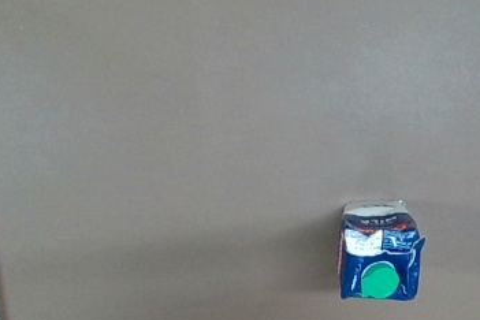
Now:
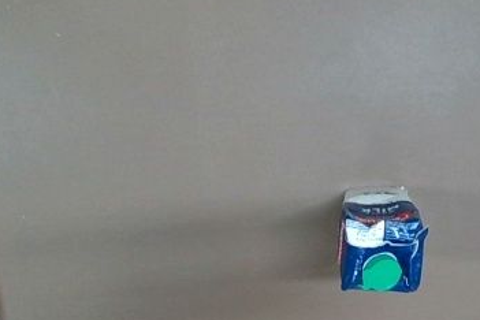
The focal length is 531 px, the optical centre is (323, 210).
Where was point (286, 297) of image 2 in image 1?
[287, 308]
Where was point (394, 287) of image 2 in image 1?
[392, 295]
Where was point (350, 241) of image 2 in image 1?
[349, 250]
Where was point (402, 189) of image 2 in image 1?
[400, 202]
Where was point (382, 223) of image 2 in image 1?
[380, 233]
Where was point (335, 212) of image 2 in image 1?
[335, 225]
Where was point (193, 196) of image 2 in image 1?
[197, 209]
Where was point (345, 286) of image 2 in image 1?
[344, 294]
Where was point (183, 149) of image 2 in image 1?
[188, 164]
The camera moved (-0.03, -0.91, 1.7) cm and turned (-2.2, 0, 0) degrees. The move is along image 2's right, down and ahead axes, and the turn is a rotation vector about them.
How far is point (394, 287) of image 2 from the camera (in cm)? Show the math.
Same point in image 1: (392, 295)
Lens distortion: small
Without the rotation = (392, 295) rotated by (2.2, 0, 0) degrees = (392, 274)
Parallax in y = 274 - 287 = -13 px
Pixels from centre = 274 - 210 = 64 px
Depth = (focal length × move down - pixels from centre × move ahead) / parallax = (531 × (-0.91) - 64 × 1.7) / (-13) = (-483.21 - 108.8) / (-13) = -592.01 / (-13) = 45.5 cm
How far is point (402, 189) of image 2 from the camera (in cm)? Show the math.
Same point in image 1: (400, 202)
Lens distortion: small
Without the rotation = (400, 202) rotated by (2.2, 0, 0) degrees = (400, 182)
Parallax in y = 182 - 189 = -7 px, too small to triangulate
Depth ≈ 63.1 cm
